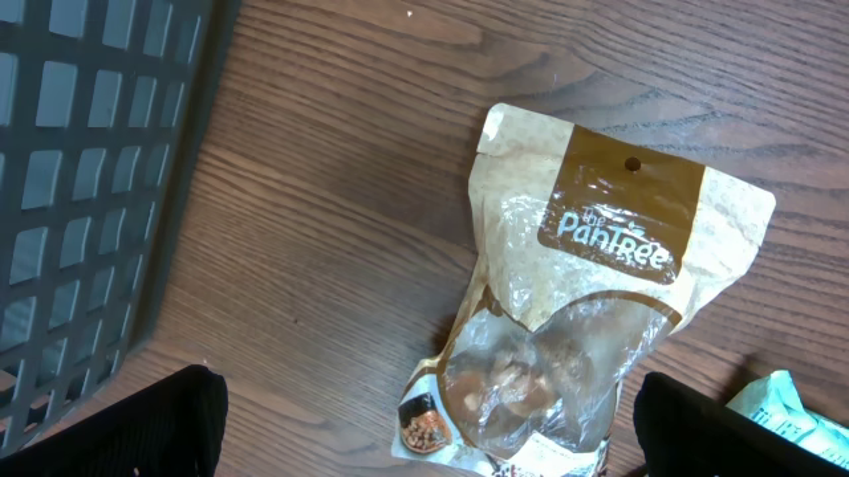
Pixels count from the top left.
Putting the Pantree pouch @ x=620, y=229 and the teal packet @ x=767, y=402 in a lunchbox without changing their sideways order in the image, on which side does the Pantree pouch @ x=620, y=229 end up: right or left?
=> left
In this frame rotated by 180 degrees, is the teal packet @ x=767, y=402 to the right or left of the Pantree pouch @ x=620, y=229?
=> left
